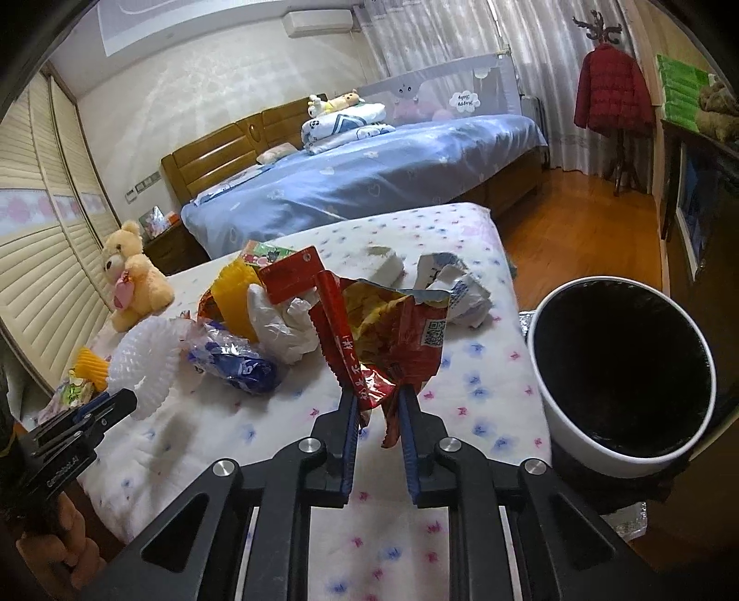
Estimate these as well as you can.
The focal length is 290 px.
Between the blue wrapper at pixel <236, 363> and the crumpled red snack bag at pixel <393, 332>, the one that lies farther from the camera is the blue wrapper.
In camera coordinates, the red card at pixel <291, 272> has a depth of 0.211m.
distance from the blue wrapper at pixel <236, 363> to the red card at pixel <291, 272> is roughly 0.083m
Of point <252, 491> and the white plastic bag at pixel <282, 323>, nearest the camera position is point <252, 491>.
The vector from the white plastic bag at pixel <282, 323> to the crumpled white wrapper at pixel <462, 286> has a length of 0.137m.
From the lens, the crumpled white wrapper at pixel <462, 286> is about 0.193m away.
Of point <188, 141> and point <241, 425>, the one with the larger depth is point <188, 141>.
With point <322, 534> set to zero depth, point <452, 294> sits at 0.069m.
